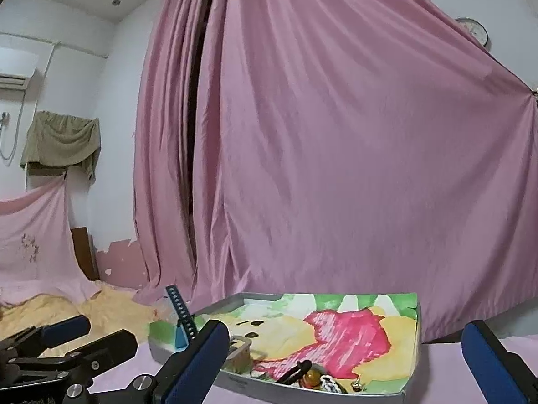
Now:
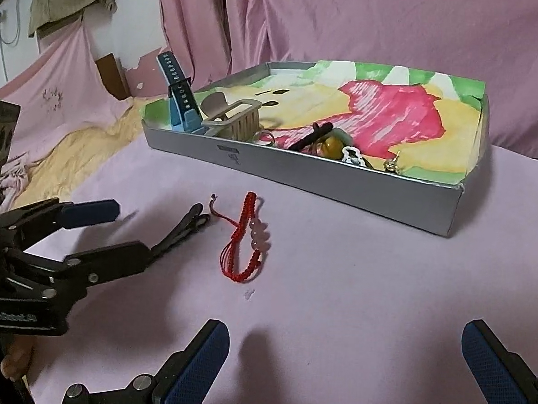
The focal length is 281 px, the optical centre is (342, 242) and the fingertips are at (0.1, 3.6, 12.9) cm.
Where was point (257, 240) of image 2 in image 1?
out of view
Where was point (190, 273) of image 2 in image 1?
out of view
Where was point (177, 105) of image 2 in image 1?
[185, 334]
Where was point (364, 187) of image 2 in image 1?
out of view
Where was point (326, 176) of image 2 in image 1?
[312, 400]
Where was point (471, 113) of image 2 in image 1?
[409, 324]
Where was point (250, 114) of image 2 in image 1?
[244, 351]
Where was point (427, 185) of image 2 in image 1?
[381, 397]
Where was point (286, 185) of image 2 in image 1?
out of view
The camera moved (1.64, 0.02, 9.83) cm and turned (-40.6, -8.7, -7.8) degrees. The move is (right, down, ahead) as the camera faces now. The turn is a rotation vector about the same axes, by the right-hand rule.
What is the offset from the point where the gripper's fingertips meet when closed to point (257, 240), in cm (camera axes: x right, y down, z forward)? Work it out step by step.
Match in image 1: out of view, so can't triangulate
Estimated depth ~ 16.4 cm
Right of the camera ~ -5.2 cm
Down from the camera ~ -0.1 cm
From the fingertips = (right, down, depth) - fingertips = (-5.2, -0.1, 16.4) - (0.1, 3.6, 12.9) = (-5.3, -3.7, 3.5) cm
Between the fingers? no
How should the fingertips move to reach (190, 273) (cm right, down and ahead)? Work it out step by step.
Match in image 1: out of view, so can't triangulate
Estimated depth ~ 14.8 cm
Right of the camera ~ -9.0 cm
Down from the camera ~ 1.8 cm
From the fingertips = (right, down, depth) - fingertips = (-9.0, 1.8, 14.8) - (0.1, 3.6, 12.9) = (-9.1, -1.8, 1.9) cm
Between the fingers? no
